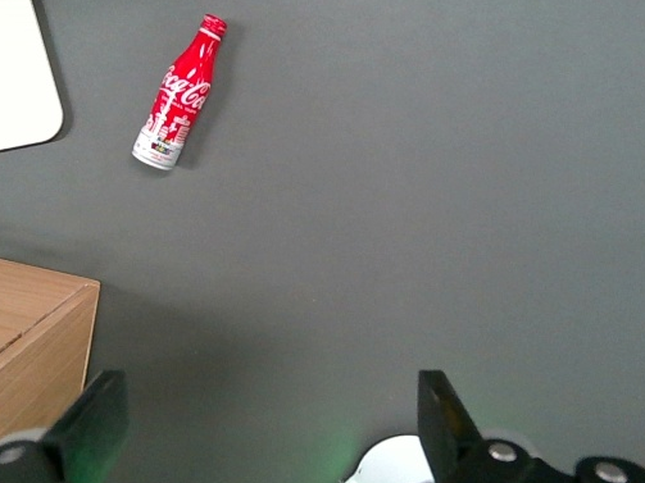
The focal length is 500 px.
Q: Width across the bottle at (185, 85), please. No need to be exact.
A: 5 cm
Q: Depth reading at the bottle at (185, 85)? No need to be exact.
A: 56 cm
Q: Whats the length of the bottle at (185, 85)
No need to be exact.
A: 19 cm
